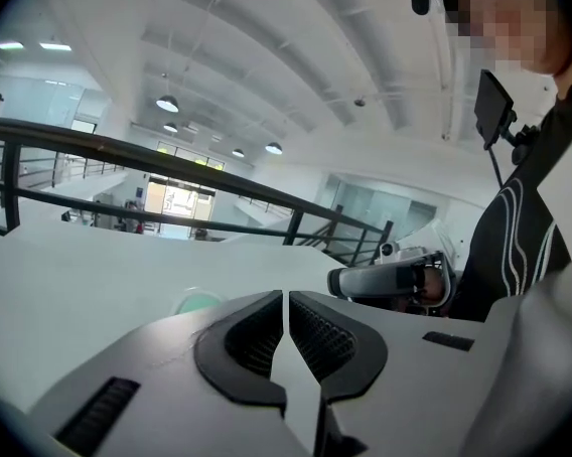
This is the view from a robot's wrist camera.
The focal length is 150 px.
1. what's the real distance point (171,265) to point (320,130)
About 5.942m, straight-line.
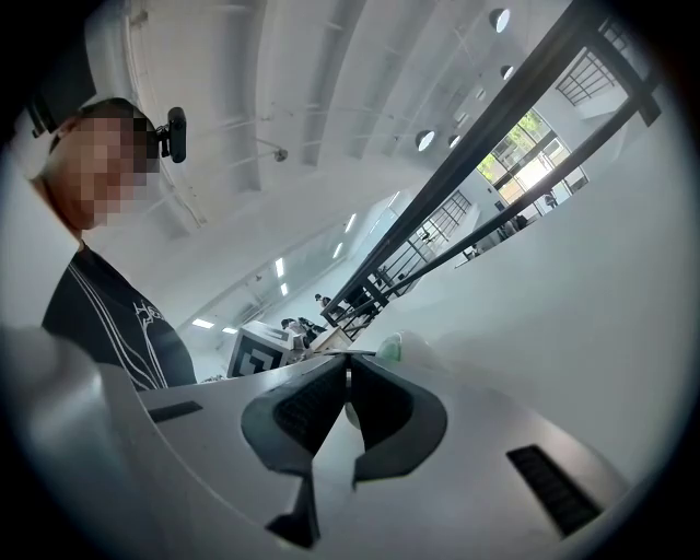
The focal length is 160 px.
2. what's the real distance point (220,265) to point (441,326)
About 3.205m, straight-line.
